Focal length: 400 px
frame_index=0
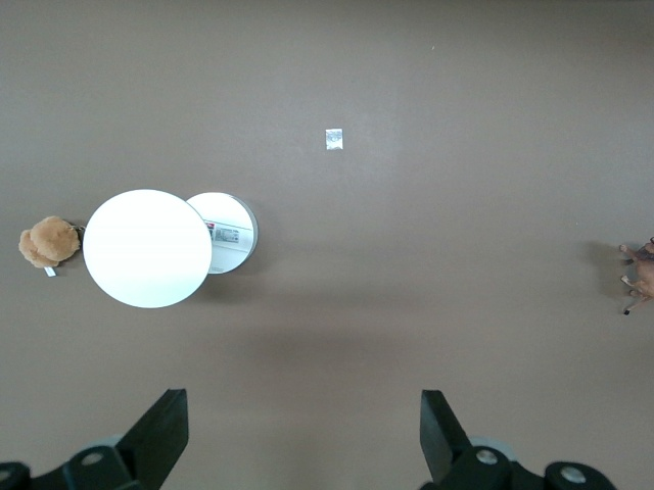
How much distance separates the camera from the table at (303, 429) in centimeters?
64.1cm
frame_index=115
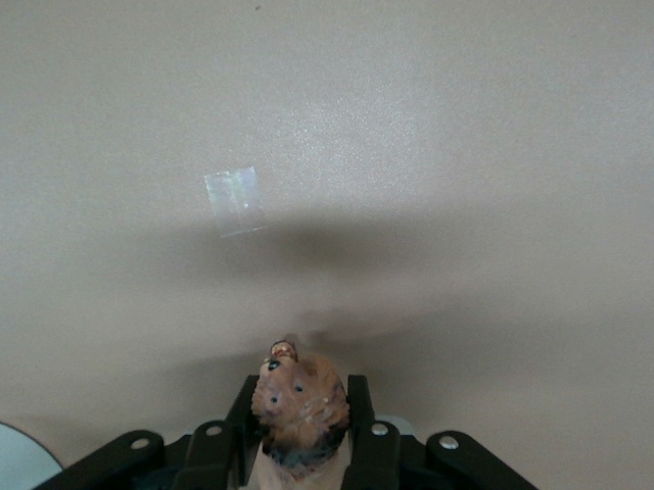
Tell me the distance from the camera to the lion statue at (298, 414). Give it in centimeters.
12.7cm
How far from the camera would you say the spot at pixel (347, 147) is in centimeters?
18.5cm
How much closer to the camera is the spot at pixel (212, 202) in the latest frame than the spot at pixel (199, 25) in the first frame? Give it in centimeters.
37.4cm
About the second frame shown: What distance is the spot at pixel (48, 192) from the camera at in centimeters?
18.6cm
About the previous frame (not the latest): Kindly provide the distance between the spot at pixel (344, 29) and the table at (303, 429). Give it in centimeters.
61.8cm
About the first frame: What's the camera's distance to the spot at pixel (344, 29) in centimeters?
56.6cm
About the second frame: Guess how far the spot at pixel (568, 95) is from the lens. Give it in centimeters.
18.3cm
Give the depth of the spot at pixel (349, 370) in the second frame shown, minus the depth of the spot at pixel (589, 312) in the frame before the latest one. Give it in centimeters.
-42.4cm
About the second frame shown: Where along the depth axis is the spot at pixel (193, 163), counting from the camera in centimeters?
18.5cm
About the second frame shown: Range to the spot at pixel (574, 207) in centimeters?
19.1cm
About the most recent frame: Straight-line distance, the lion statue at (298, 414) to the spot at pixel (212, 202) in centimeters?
10.8cm
